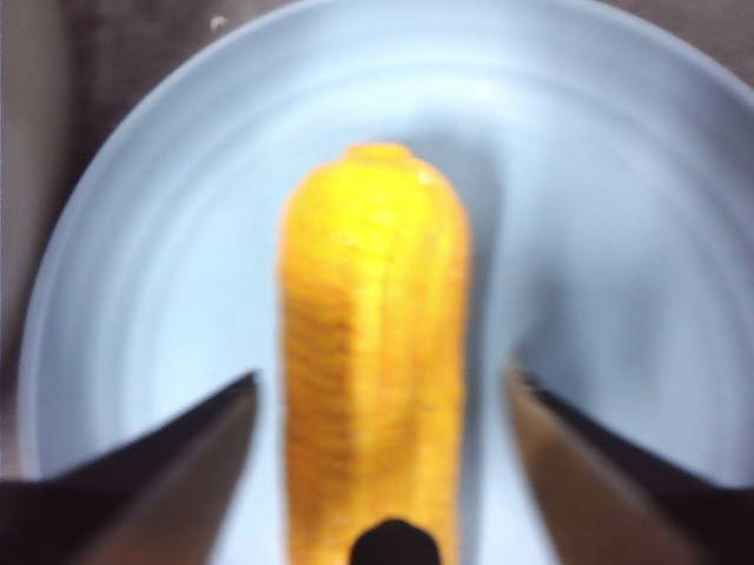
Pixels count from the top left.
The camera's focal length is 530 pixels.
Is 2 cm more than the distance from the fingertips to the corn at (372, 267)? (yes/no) No
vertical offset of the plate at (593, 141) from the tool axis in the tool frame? Up 0.057 m
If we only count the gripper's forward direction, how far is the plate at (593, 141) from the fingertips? Around 0.021 m
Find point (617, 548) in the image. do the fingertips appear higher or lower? Higher
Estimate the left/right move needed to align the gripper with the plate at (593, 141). Right 0.052 m
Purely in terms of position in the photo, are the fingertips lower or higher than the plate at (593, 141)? Lower
